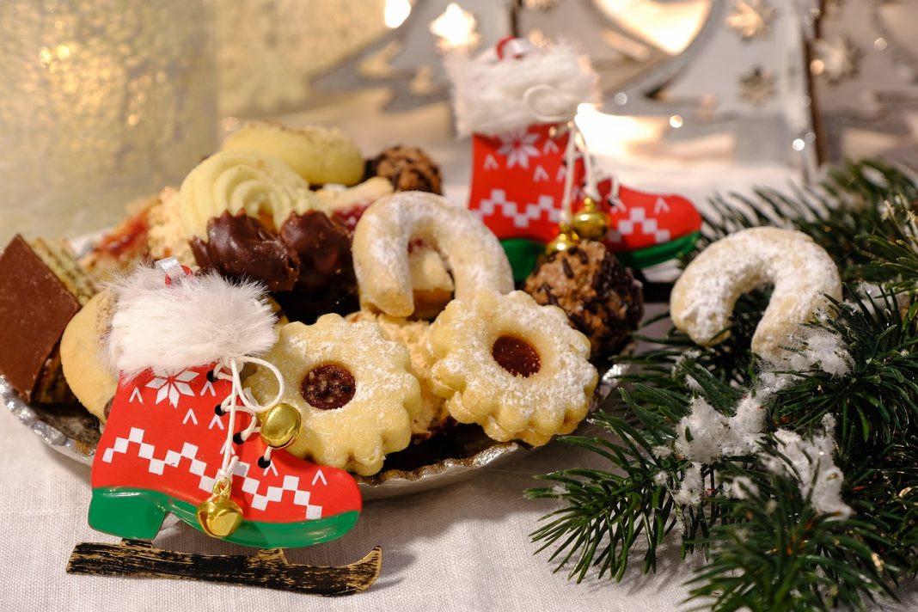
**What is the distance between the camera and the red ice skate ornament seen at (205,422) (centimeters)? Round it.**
39 centimeters.

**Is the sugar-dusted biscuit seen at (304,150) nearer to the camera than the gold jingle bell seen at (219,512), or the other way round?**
The gold jingle bell.

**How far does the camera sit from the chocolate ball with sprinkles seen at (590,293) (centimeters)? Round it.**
46 centimeters.

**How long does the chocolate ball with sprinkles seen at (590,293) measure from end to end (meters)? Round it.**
0.04 meters.

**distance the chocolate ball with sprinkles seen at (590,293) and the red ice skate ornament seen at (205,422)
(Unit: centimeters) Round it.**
14 centimeters.

